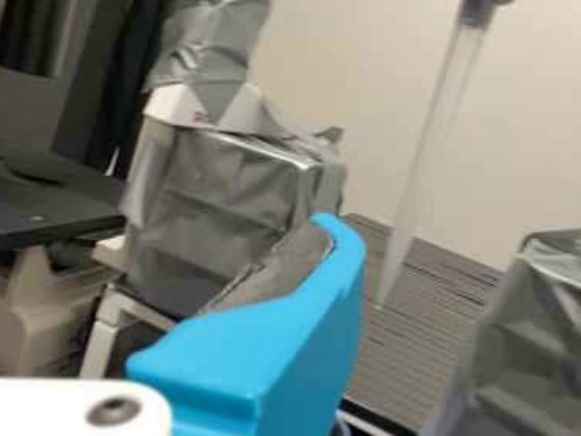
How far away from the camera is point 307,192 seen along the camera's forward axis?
39.5cm

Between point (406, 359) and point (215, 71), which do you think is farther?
point (406, 359)

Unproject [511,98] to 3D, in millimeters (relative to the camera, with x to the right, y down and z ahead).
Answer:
(340, -184, 1022)

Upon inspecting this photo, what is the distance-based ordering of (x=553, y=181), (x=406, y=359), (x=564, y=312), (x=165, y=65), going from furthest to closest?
(x=553, y=181)
(x=406, y=359)
(x=165, y=65)
(x=564, y=312)

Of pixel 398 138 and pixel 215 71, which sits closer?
pixel 215 71

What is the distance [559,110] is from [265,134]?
0.699 metres

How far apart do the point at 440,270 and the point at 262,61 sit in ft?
1.968

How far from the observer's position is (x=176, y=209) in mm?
407

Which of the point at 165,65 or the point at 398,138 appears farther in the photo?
the point at 398,138

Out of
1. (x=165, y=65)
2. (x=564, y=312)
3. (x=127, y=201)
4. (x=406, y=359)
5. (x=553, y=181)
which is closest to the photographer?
(x=564, y=312)

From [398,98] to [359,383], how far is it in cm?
73.8

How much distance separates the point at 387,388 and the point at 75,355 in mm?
212

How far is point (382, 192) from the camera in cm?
110.1

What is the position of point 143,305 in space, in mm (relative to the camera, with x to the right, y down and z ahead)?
(-89, 52, 427)

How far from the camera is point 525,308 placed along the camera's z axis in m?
0.313

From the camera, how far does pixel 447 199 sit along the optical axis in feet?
3.546

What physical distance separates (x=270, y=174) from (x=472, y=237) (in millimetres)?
751

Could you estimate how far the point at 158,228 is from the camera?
1.354 ft

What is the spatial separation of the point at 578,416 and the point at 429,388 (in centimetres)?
12.7

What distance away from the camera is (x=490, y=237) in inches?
41.76

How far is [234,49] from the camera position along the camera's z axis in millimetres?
402

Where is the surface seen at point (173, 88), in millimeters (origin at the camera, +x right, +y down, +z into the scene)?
(-66, -73, 383)

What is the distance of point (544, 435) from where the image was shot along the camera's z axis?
12.45 inches
